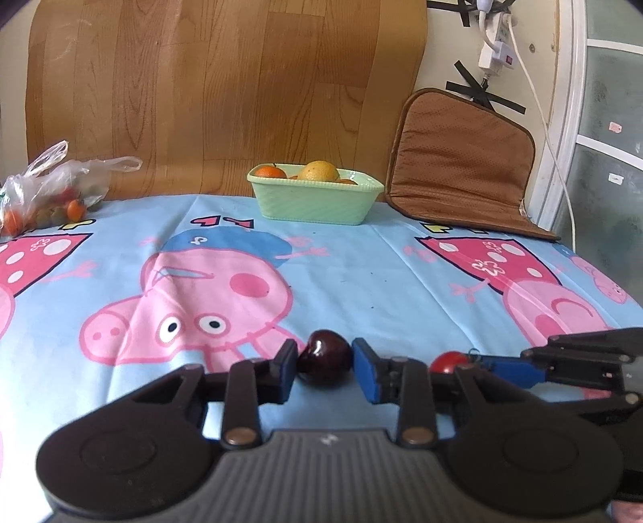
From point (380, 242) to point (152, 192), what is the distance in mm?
378

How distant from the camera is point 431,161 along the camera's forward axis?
517mm

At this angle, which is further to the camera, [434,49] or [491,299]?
[434,49]

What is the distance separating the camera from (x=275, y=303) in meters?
0.21

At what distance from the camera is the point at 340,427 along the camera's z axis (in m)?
0.13

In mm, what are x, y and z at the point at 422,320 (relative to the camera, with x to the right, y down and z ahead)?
(70, 32, 214)

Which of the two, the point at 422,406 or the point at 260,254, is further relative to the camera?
the point at 260,254

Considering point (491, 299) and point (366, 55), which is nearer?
point (491, 299)

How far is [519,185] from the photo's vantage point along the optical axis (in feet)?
1.94

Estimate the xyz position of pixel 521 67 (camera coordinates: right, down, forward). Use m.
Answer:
(0.426, -0.463, 0.436)

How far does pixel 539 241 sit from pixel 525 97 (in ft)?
1.17

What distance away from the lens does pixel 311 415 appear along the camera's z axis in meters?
0.14

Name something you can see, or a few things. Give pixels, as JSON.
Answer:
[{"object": "glass door", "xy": [615, 129]}]

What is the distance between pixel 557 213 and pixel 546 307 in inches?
19.96

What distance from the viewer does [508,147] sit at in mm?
527

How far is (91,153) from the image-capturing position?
381 mm

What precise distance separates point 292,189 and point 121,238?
0.671 ft

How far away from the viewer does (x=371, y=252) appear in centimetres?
30.5
